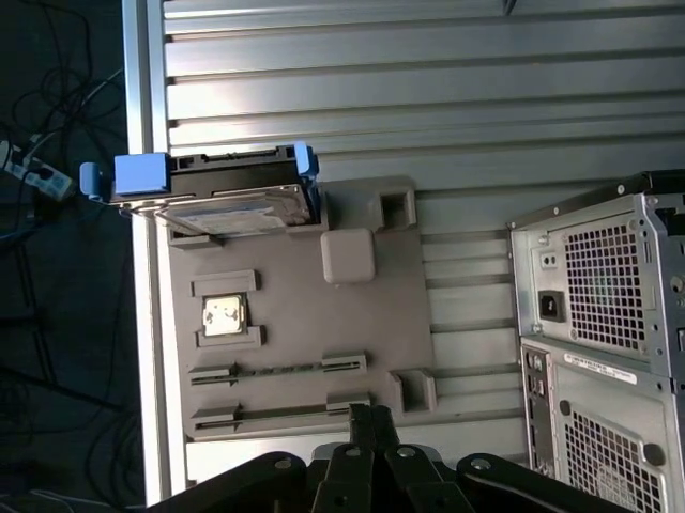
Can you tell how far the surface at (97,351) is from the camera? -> 1180 millimeters
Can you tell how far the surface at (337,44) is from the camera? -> 385 millimeters
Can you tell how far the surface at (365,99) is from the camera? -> 383 millimeters
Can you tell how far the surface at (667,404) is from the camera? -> 205 millimeters
